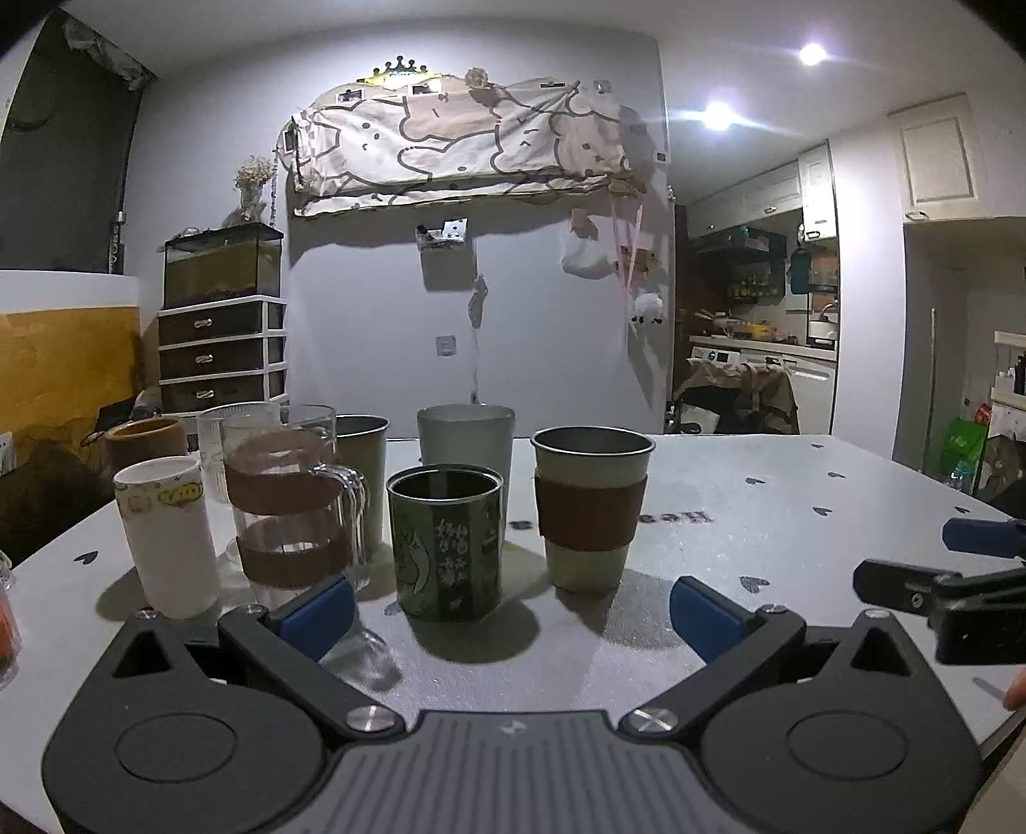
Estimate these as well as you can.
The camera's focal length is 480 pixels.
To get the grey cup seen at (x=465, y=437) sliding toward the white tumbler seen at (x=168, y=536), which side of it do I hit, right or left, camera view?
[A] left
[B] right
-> B
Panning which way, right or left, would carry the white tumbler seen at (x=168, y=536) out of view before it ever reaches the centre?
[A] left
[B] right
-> B
